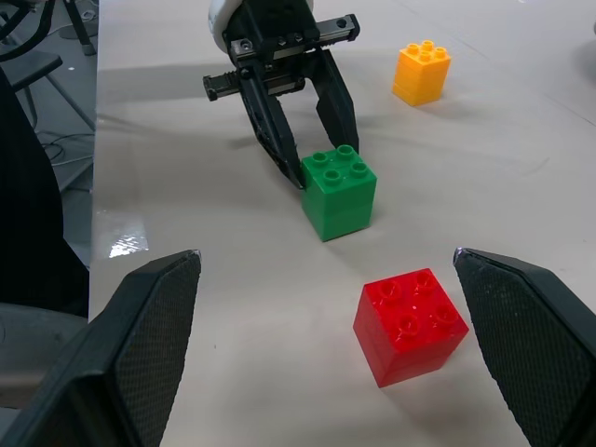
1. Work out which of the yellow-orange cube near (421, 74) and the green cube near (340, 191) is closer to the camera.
The green cube
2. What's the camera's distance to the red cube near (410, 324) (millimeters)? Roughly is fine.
135mm
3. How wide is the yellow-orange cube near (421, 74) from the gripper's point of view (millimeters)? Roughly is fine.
41mm
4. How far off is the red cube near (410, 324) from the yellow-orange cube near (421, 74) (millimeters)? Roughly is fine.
221mm
